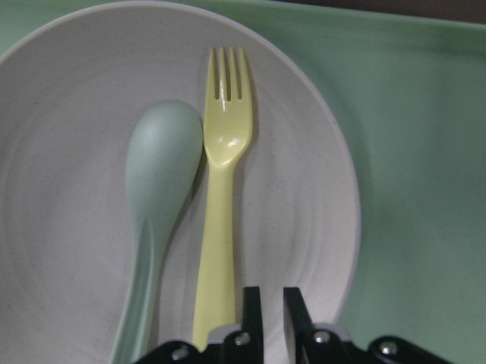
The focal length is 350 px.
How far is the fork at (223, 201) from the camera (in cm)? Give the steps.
Physical size: about 13.9 cm
Edge pixels: (217, 326), (232, 47)
Size in pixels = sqrt((232 - 217)^2 + (326 - 47)^2) = 279 px
Depth = focal length * physical size / size in pixels = 350 * 13.9 / 279 = 17.4 cm
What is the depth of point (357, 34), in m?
0.178
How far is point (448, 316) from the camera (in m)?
0.183
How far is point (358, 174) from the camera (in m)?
0.181
